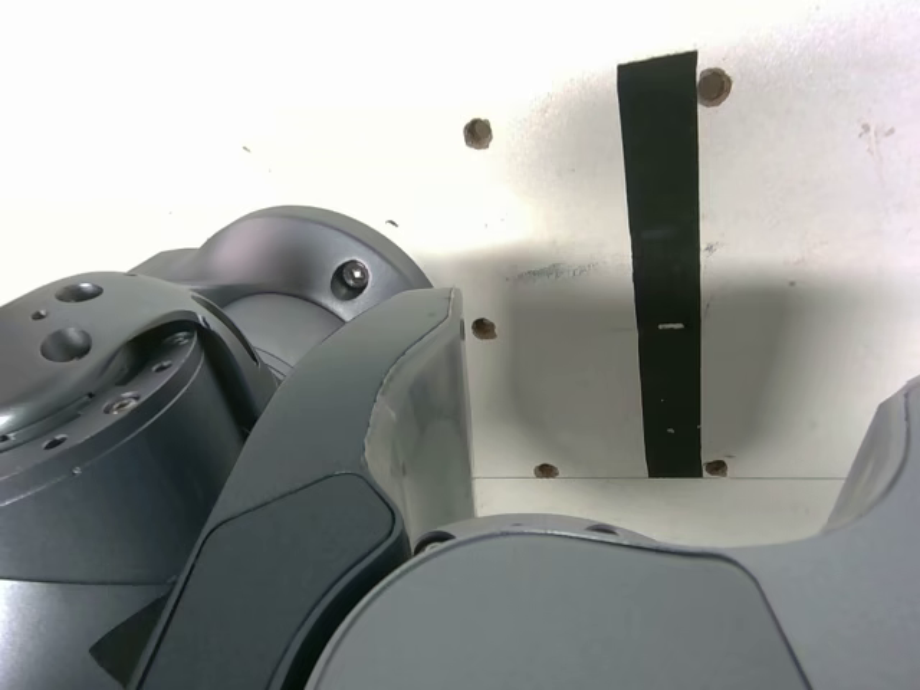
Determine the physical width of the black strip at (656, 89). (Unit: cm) 2.0
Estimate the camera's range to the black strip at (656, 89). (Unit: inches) 5.9
